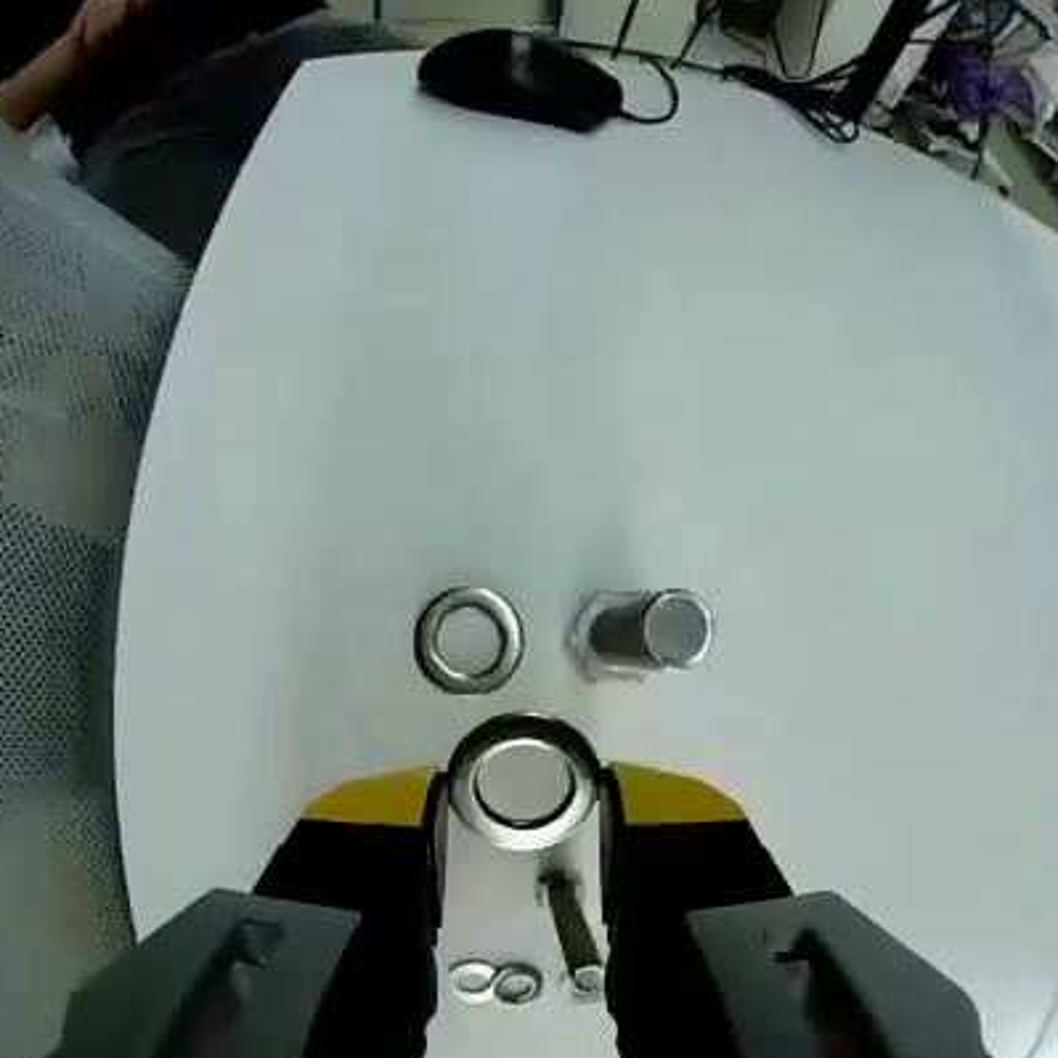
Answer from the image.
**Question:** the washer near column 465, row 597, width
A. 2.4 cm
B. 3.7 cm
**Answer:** B. 3.7 cm

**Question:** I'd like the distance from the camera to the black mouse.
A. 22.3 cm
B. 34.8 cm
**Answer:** A. 22.3 cm

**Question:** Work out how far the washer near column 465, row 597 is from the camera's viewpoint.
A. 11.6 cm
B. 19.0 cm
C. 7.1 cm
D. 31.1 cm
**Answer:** B. 19.0 cm

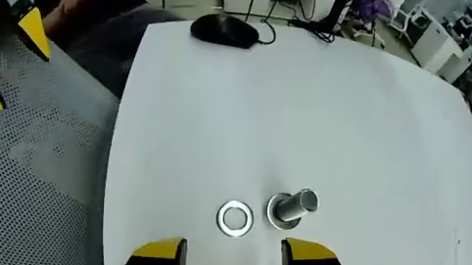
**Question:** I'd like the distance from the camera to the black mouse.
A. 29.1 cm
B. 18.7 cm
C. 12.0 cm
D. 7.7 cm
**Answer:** A. 29.1 cm

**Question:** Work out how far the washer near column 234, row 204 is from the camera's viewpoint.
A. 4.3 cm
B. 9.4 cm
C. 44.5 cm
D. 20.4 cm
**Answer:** D. 20.4 cm

